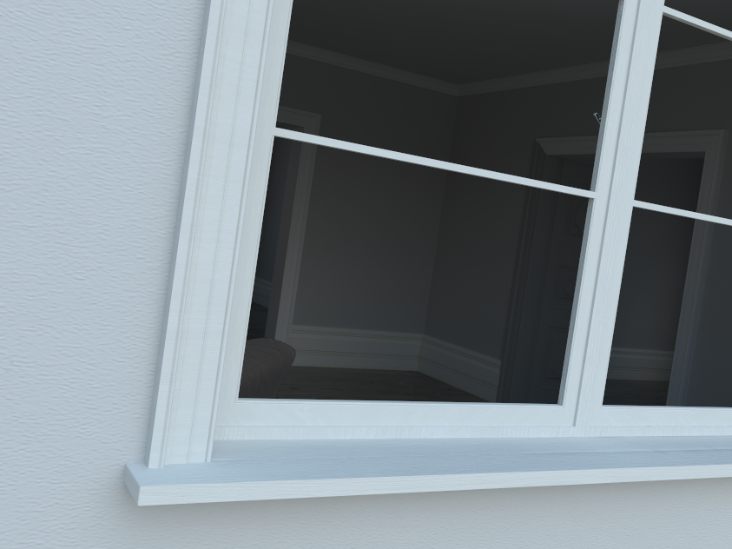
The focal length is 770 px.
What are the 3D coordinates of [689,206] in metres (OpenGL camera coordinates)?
(3.78, 0.80, -9.09)

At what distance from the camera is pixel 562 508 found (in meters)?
2.03

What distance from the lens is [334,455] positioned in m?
1.69

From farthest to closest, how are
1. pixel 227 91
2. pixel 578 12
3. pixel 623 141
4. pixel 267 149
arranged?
pixel 578 12 → pixel 623 141 → pixel 267 149 → pixel 227 91

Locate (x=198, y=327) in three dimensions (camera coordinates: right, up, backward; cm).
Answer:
(-32, -10, -147)

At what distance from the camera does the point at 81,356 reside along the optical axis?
4.55ft

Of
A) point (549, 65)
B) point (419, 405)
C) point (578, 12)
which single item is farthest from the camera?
point (549, 65)

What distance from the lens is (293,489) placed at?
1498 mm

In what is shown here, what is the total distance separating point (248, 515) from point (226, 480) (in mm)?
193

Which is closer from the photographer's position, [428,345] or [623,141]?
[623,141]

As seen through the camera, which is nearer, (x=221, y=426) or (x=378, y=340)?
(x=221, y=426)

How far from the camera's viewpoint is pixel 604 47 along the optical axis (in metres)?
5.28

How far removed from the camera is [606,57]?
554cm

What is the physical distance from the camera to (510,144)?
6.60 meters

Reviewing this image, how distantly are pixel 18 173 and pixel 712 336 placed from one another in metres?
4.46

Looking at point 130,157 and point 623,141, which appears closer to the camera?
point 130,157

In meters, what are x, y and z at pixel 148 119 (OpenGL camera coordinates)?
(-0.40, 0.28, -1.39)

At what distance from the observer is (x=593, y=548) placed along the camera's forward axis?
6.92ft

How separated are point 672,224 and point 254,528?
8.37 m

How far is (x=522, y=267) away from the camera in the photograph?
20.7 feet

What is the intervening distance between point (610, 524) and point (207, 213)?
1.42m

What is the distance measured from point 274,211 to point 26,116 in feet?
31.7

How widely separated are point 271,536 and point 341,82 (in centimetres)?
555
